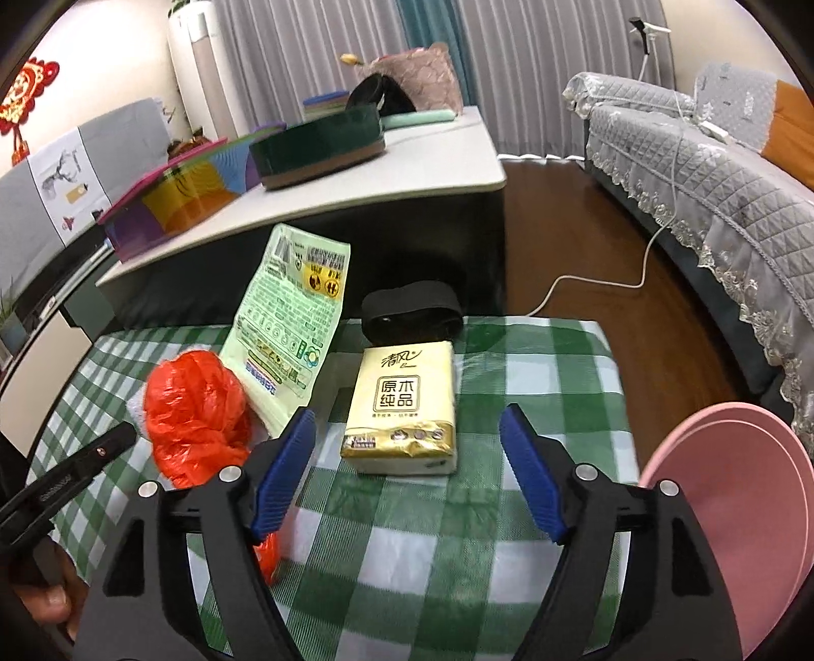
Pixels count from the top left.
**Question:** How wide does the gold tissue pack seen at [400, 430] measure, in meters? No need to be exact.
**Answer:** 0.05 meters

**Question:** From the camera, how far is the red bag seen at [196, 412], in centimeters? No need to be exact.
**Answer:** 13 centimeters

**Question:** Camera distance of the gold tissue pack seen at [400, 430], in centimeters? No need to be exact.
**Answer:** 14 centimeters

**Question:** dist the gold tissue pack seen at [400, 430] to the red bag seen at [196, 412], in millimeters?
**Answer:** 103 millimeters

